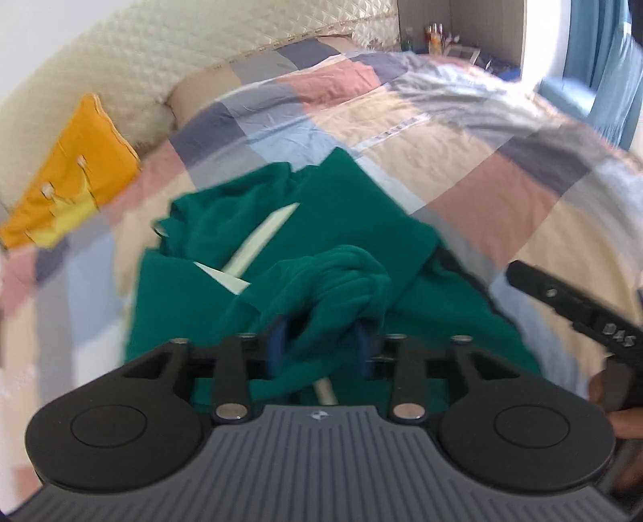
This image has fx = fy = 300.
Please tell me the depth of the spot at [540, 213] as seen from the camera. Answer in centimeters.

43.0 cm from the camera.

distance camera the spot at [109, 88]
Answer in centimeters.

Roughly 67.9 cm from the viewpoint.

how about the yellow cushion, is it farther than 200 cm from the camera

No

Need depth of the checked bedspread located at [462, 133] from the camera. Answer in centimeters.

60.3 cm.

